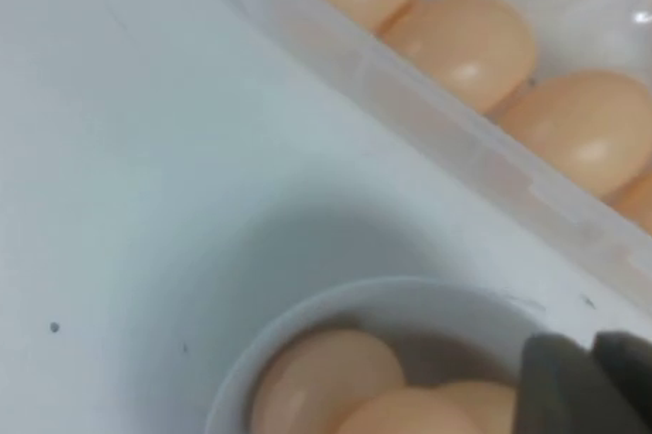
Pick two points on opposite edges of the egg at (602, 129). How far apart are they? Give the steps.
Real span: about 4.0 cm
Endpoints: (541, 83), (646, 162)
Span in pixels = sqrt((646 - 541)^2 + (162 - 83)^2) = 131 px
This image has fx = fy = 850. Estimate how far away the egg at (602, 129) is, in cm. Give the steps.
Distance = focal length * real span / span in pixels = 850 * 4.0 / 131 = 26.0 cm
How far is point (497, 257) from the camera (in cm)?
30.1
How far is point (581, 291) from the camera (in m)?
0.296
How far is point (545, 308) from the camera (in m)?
0.296
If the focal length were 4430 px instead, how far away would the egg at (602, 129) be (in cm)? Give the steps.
Distance = focal length * real span / span in pixels = 4430 * 4.0 / 131 = 135.3 cm
